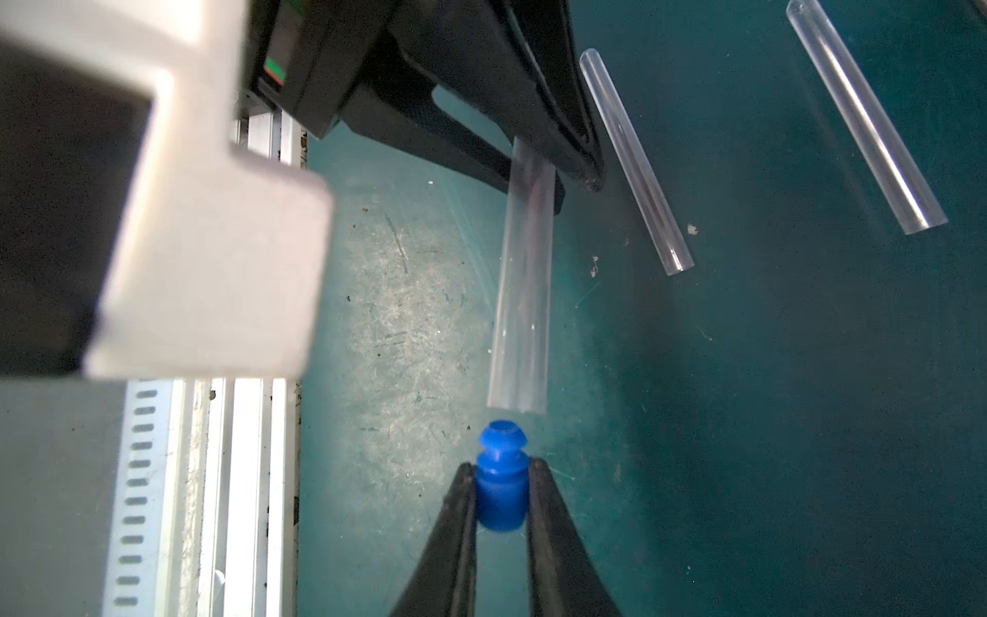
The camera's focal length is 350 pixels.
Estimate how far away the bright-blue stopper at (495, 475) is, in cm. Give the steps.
Actual size ≈ 1.3 cm
Edges: (476, 475), (527, 477)
Size in the image = sqrt((527 - 476)^2 + (477 - 475)^2) = 51 px
Depth = focal length * actual size / size in the image = 350 * 1.3 / 51 = 8.9 cm
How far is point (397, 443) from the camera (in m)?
0.216
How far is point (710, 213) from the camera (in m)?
0.211
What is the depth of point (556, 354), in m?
0.210
